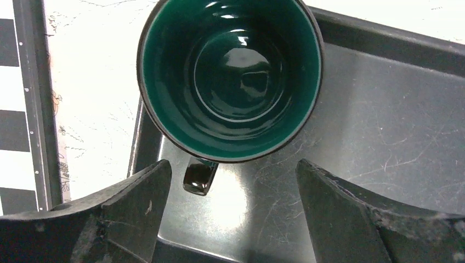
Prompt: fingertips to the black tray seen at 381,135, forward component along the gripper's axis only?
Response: 41 mm

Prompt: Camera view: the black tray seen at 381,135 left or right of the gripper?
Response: right

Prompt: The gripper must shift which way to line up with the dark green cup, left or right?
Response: left

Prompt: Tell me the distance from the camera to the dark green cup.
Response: 151 mm

